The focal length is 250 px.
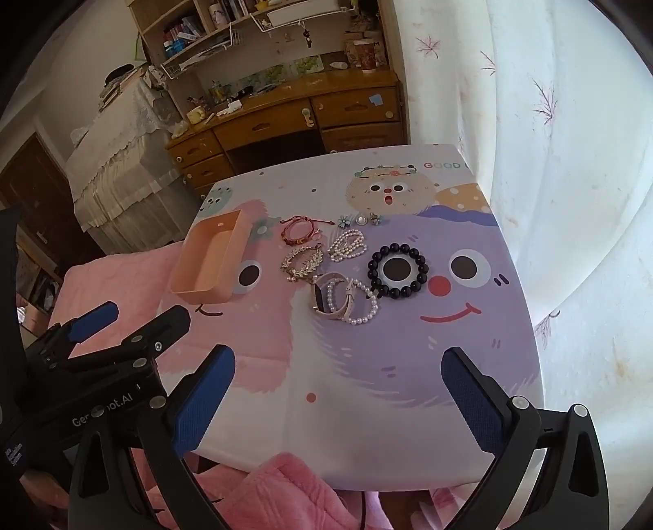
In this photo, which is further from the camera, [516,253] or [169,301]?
[169,301]

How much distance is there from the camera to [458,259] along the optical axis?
13.71 inches

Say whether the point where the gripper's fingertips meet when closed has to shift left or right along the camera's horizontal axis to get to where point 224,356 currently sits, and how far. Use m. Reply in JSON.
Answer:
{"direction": "left", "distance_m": 0.050}

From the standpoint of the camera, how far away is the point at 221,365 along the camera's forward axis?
0.093m

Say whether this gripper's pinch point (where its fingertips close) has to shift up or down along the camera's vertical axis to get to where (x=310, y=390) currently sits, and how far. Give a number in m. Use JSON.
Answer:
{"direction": "down", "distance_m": 0.105}

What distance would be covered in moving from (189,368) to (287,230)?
0.307 meters

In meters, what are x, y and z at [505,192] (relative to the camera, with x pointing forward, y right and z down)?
(0.303, 0.256, -0.135)

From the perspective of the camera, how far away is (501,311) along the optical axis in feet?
0.955

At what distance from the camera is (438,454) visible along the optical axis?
0.731ft

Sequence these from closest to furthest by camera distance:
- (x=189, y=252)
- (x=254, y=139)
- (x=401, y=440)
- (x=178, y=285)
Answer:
(x=401, y=440) → (x=178, y=285) → (x=189, y=252) → (x=254, y=139)

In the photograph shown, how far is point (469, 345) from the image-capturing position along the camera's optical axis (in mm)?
281

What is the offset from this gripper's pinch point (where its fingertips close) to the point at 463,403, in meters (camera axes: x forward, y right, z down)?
(-0.047, 0.049, 0.013)

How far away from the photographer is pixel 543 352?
0.232 metres

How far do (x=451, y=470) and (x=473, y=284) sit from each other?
253 millimetres

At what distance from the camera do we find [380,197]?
1.486 feet

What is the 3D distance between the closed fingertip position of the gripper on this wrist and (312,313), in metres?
0.231

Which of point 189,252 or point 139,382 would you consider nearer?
point 139,382

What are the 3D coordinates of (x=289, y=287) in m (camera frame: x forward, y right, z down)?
(0.389, -0.075, 0.010)

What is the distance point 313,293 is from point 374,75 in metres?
0.996

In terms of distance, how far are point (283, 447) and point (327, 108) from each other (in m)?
1.071

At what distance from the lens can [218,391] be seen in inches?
3.44

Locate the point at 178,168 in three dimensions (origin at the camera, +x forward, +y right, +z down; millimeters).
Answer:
(1188, -971, -680)

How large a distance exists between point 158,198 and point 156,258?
2.389ft

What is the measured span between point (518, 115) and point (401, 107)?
0.787 meters

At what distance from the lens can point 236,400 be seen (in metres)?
0.308

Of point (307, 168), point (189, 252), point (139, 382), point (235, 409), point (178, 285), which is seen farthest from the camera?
point (307, 168)
